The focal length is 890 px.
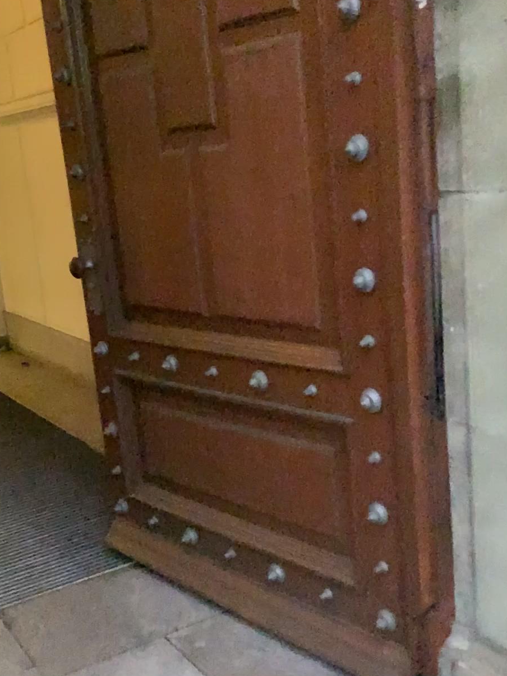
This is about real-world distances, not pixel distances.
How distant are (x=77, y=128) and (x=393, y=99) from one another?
132 centimetres

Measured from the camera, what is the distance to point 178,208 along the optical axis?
261cm

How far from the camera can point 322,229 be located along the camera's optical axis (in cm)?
219

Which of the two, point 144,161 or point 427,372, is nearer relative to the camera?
point 427,372

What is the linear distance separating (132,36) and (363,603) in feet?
5.66

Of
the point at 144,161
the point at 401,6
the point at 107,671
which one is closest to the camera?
the point at 401,6

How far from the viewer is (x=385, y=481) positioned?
2.22 metres

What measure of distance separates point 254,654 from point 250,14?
5.60ft

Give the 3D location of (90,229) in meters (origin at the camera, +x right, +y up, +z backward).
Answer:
(-0.55, 0.37, -3.01)

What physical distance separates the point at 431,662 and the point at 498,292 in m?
1.00

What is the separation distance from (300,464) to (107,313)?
94 cm

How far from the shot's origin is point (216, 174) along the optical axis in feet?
8.05

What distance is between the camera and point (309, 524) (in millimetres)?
2487

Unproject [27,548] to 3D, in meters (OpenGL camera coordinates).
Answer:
(-0.84, -0.78, -3.27)

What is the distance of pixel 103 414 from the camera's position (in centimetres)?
319

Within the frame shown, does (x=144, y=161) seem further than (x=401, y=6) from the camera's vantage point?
Yes

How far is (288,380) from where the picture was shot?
2.42 metres

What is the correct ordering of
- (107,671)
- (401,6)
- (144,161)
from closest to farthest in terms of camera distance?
1. (401,6)
2. (107,671)
3. (144,161)

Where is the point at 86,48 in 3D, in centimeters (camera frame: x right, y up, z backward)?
(-52, 91, -278)

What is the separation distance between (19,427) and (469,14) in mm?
3533

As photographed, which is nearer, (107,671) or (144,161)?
(107,671)

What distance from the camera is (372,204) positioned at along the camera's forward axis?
6.82 feet

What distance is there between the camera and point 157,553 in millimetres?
2986
